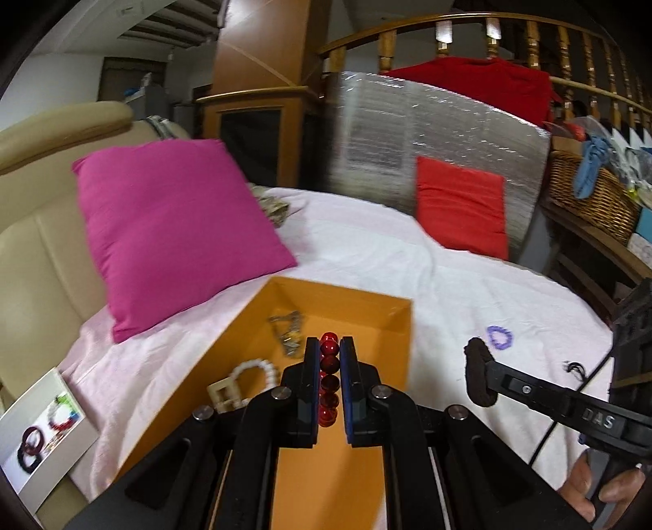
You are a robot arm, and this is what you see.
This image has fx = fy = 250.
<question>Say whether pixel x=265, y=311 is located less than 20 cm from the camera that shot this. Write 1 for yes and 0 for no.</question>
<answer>0</answer>
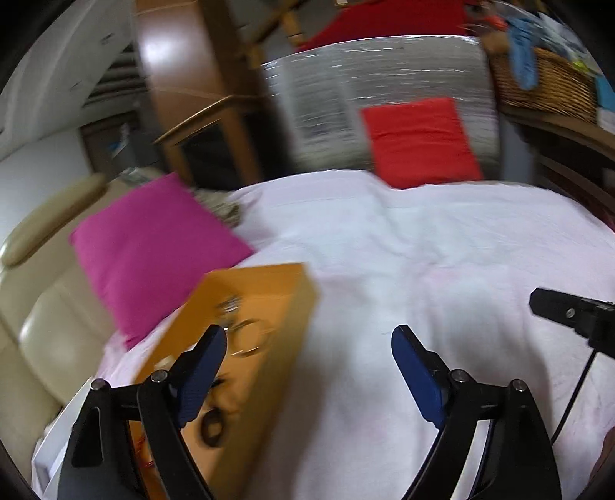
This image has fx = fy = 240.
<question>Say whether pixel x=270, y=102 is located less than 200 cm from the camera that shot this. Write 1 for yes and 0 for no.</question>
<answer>1</answer>
